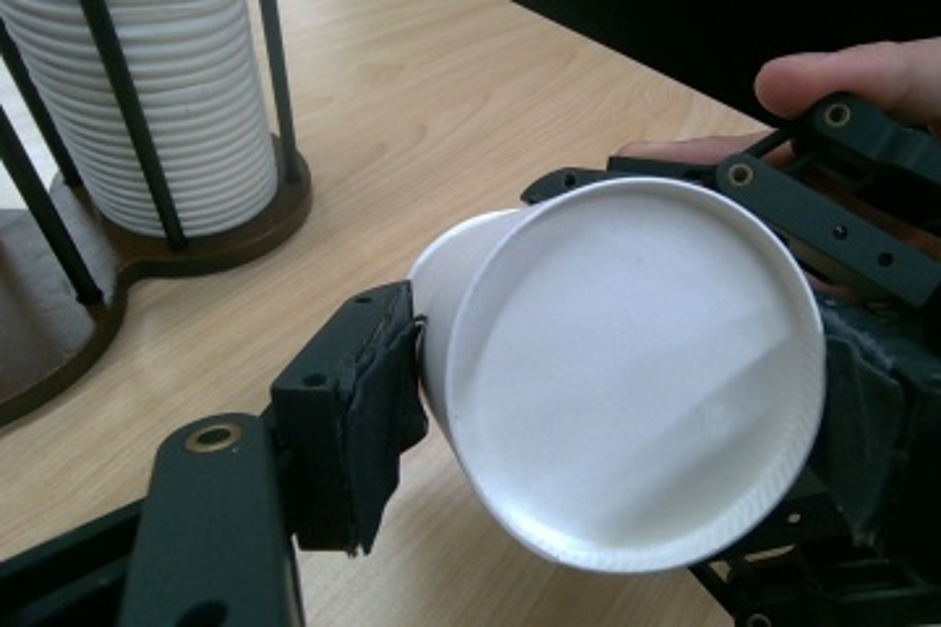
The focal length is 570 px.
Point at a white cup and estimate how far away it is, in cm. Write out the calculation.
Location: (623, 346)
Edge pixels: (443, 429), (818, 324)
Span in the image = sqrt((818 - 443)^2 + (429 - 324)^2) = 389 px
True span: about 5.8 cm
Depth = focal length * true span / span in the image = 570 * 5.8 / 389 = 8.5 cm
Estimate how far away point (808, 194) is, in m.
0.12
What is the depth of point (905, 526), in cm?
7.3
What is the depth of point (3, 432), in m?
0.19
